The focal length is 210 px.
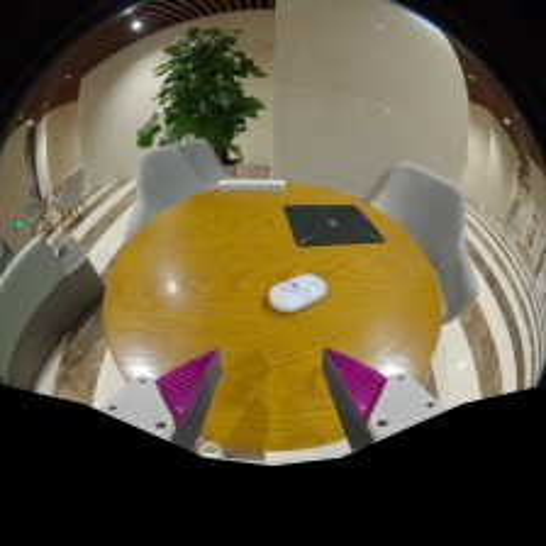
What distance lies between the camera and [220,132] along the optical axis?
128.7 centimetres

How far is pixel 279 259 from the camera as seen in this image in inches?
17.49

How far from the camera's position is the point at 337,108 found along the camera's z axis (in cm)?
82.8

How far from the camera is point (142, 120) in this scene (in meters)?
2.577

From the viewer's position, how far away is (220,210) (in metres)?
0.607

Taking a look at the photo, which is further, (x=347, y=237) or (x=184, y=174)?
(x=184, y=174)

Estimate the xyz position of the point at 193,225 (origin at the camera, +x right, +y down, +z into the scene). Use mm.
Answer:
(-218, -128, 549)

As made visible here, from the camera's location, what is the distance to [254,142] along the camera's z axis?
10.830ft

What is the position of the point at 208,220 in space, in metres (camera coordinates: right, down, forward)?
(-0.180, -0.144, 0.563)

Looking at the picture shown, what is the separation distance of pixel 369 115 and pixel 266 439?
1347 millimetres

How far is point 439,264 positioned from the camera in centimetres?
90.3

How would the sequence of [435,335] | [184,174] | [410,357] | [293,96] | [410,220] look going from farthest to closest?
[184,174], [410,220], [293,96], [435,335], [410,357]

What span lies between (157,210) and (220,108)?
1012mm

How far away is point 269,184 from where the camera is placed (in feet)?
2.280

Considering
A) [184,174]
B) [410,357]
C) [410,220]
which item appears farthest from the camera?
[184,174]

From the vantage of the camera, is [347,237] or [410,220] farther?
[410,220]

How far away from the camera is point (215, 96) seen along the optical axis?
3.492 feet

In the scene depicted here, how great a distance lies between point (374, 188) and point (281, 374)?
127.0 cm

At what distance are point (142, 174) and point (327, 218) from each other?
1090 mm

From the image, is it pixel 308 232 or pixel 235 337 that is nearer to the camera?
pixel 235 337

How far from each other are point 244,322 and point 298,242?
0.789 feet

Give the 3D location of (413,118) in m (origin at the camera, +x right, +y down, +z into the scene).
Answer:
(0.835, -0.920, 0.781)

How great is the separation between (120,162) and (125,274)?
458.1cm
